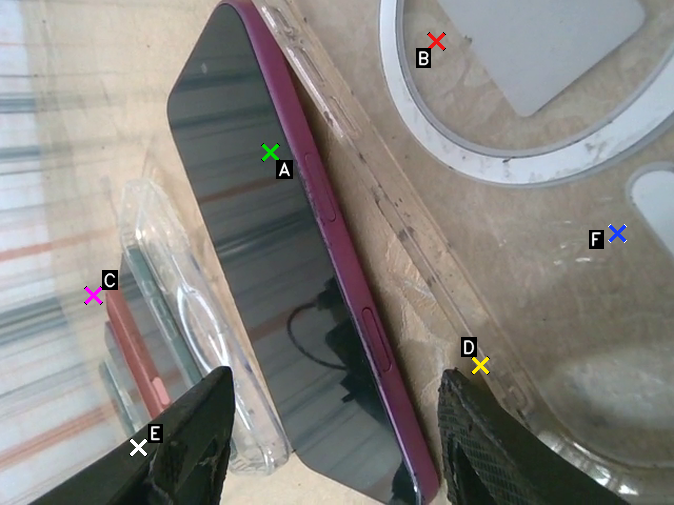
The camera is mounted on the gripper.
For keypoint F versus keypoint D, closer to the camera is keypoint F.
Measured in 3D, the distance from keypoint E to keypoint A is 75 millimeters.
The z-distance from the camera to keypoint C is 491 millimeters.
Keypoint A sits 111 millimeters from the camera.
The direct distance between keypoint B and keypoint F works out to 46 millimeters.
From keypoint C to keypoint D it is 514 millimeters.
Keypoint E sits 65 millimeters from the camera.
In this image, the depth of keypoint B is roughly 76 millimeters.
